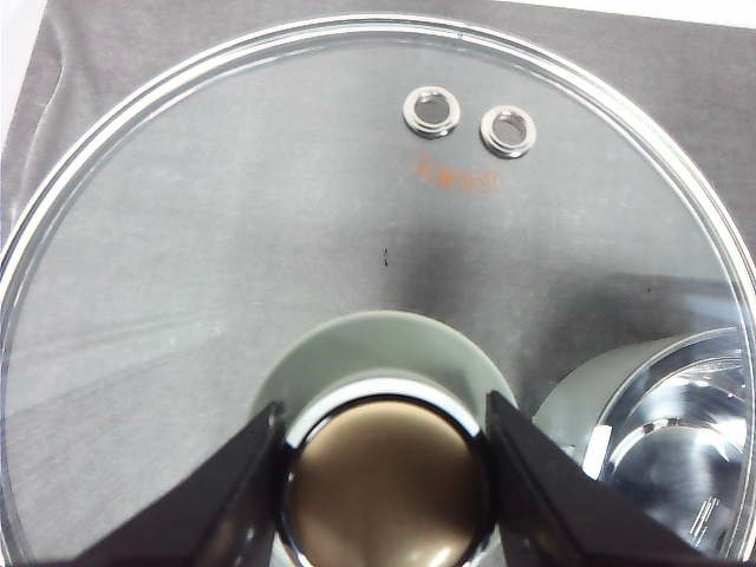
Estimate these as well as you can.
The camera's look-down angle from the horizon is 74°.
